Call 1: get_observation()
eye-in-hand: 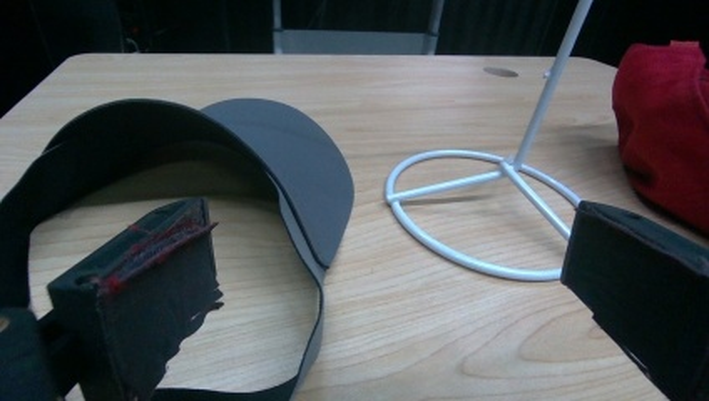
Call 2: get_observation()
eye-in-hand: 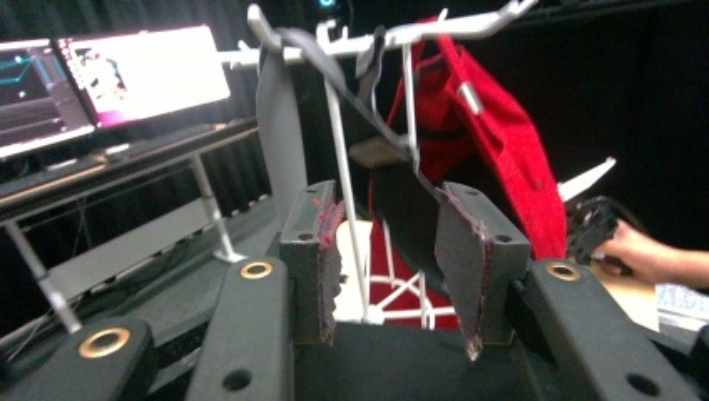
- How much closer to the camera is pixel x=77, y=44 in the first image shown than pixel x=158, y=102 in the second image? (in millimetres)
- 418 millimeters
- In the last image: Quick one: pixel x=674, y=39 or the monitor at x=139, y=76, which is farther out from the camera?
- The monitor at x=139, y=76
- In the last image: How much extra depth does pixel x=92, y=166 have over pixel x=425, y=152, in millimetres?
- 895 millimeters
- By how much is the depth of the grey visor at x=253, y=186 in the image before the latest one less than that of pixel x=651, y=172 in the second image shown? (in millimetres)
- 891 millimeters
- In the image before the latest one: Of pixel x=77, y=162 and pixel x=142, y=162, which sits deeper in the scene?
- Pixel x=142, y=162
